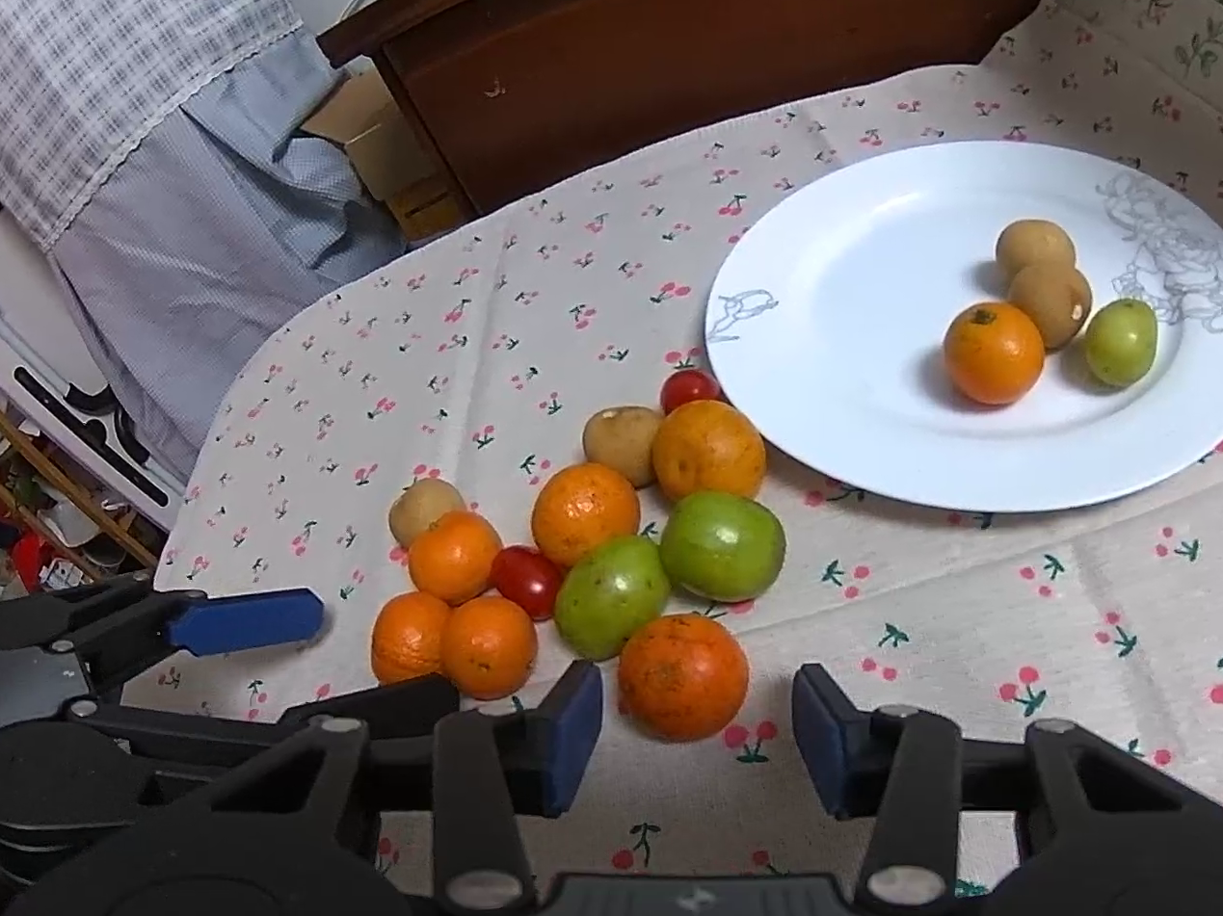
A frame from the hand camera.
Between the red tomato near 523,577 and the white plate, the greater distance from the camera belongs to the white plate.
The scene depth at the orange citrus near 705,442 is 8.1 inches.
From the green fruit near 722,542 to the red tomato near 523,577 it is 2.6 inches.
The green fruit near 722,542 appears at a camera distance of 7.3 inches.
In reality, the green fruit near 722,542 is 1.3 inches wide.
